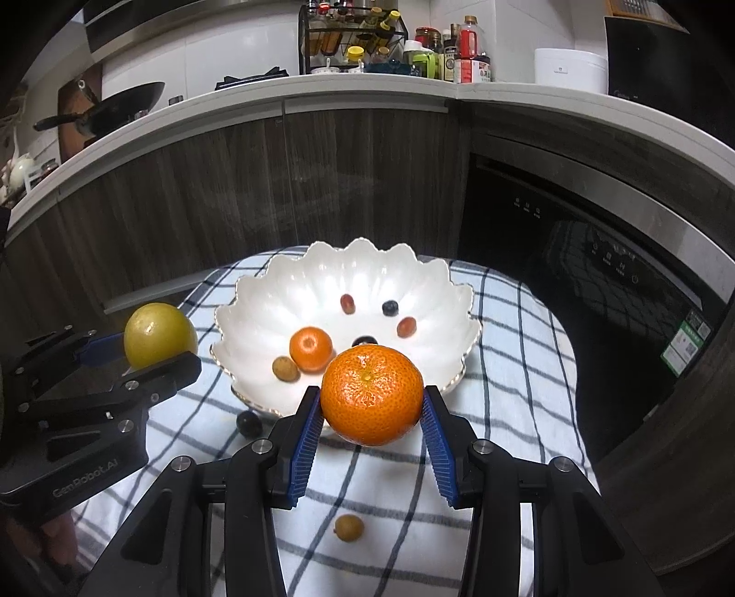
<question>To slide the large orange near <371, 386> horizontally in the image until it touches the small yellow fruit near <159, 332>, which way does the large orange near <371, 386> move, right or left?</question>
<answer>left</answer>
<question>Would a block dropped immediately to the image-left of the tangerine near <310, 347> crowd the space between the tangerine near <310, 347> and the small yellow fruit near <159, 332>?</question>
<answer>yes</answer>
